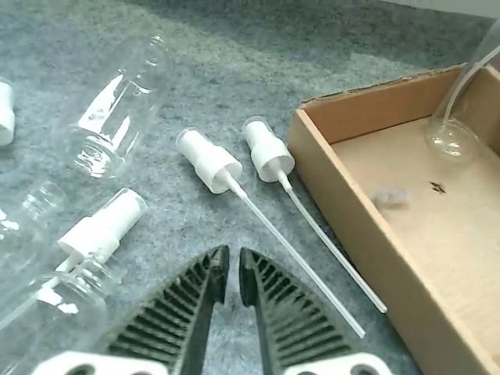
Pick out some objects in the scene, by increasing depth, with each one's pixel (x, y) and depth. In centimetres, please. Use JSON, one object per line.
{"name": "clear plastic bottle", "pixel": [56, 312], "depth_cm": 16.1}
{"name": "clear plastic bottle", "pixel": [23, 230], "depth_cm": 16.6}
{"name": "white spray pump", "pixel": [97, 237], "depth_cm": 16.6}
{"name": "white spray pump", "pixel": [216, 168], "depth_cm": 19.1}
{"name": "white spray pump", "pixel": [272, 159], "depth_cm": 20.0}
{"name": "clear plastic bottle", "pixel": [99, 133], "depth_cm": 20.5}
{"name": "brown cardboard box", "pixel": [423, 228], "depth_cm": 20.6}
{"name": "small translucent plastic piece", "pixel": [384, 197], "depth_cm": 20.8}
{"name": "small translucent plastic piece", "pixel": [447, 133], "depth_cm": 25.2}

